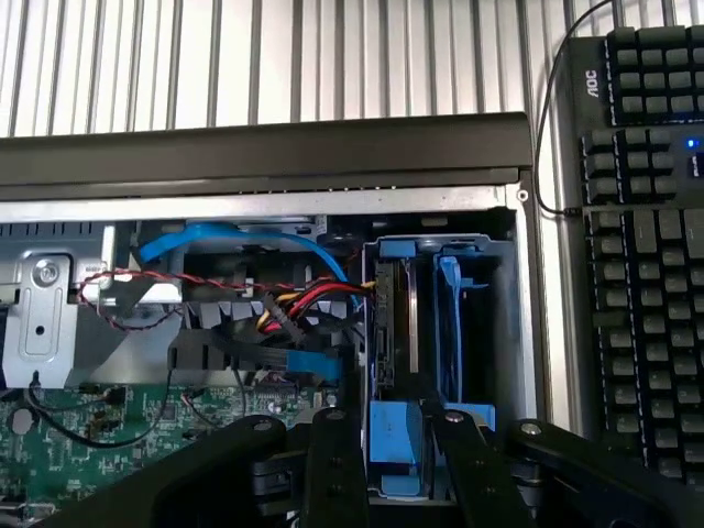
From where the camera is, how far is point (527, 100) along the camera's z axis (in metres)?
0.38

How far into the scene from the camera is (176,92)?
0.41 meters

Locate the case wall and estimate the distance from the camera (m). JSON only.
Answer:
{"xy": [264, 154], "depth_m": 0.200}

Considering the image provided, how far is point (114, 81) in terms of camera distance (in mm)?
417

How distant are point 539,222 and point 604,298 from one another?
7.9 centimetres

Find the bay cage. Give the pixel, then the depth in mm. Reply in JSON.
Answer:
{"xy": [499, 319], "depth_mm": 234}

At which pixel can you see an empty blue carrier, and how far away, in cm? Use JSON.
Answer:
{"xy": [451, 319], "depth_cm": 23.1}

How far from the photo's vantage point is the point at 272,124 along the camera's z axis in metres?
0.21

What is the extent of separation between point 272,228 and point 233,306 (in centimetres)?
7.0

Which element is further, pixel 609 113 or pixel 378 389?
pixel 609 113

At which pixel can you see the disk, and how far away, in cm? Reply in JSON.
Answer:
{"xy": [395, 319], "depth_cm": 20.4}

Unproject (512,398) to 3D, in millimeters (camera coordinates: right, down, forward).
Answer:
(74, 60, 199)

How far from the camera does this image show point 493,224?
0.661 ft

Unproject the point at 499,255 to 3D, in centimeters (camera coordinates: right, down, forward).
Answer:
(7.4, -0.6, 21.6)

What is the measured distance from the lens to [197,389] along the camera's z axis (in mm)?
345

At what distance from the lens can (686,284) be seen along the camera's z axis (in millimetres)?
307

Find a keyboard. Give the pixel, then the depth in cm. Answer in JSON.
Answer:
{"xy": [649, 219], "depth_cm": 31.4}

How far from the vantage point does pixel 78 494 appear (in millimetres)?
346

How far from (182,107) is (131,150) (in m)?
0.23

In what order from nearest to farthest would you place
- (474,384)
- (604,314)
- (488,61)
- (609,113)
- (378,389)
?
(378,389), (474,384), (604,314), (609,113), (488,61)

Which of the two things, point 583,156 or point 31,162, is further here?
point 583,156

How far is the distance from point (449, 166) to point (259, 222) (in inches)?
3.72
